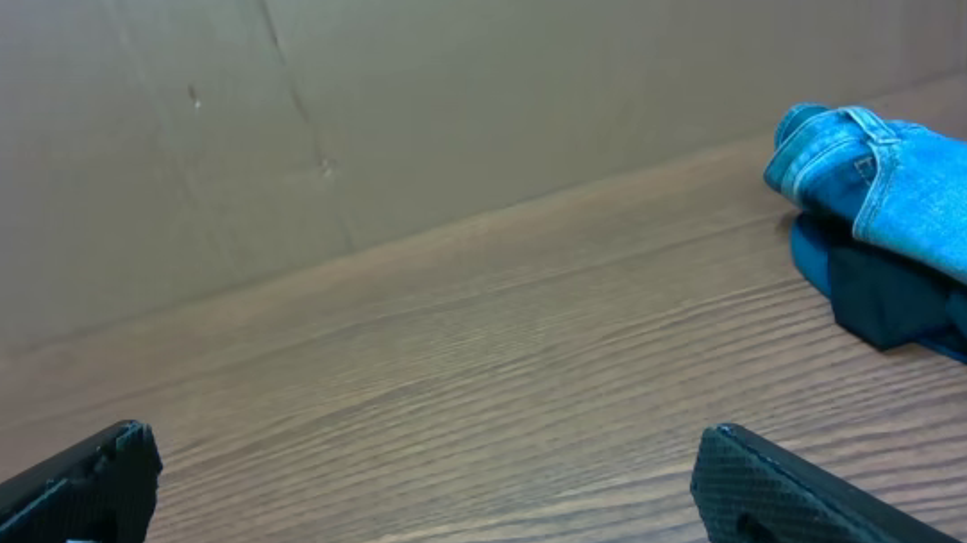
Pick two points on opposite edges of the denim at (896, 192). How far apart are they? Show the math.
Real span: about 6.9 cm
Edge pixels: (879, 245), (919, 125)
Span in the image = sqrt((919 - 879)^2 + (245 - 125)^2) = 126 px
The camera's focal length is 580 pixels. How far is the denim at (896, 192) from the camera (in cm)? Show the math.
Depth = focal length * real span / span in the image = 580 * 6.9 / 126 = 31.8 cm
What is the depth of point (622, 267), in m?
0.46
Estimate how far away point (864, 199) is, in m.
0.33
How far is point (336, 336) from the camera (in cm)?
50.0
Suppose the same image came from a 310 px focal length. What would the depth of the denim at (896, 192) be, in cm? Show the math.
Depth = focal length * real span / span in the image = 310 * 6.9 / 126 = 17.0 cm
